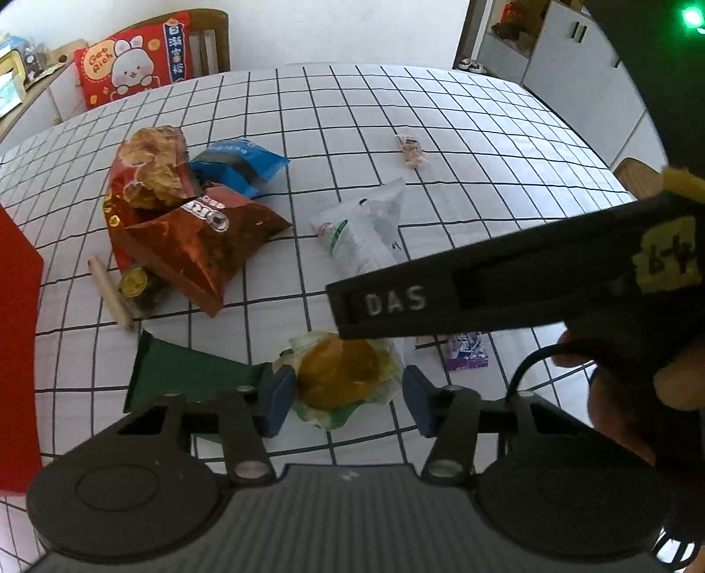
1. Could you figure out which of the surface at (429,133) and the surface at (432,480) is farther away?
surface at (429,133)
2. From the camera's point of view, which is nearer: the surface at (78,407) or the surface at (514,510)?
surface at (514,510)
3. From this vantage point, how far off is the surface at (72,215)? (Unit: cm)
22.6
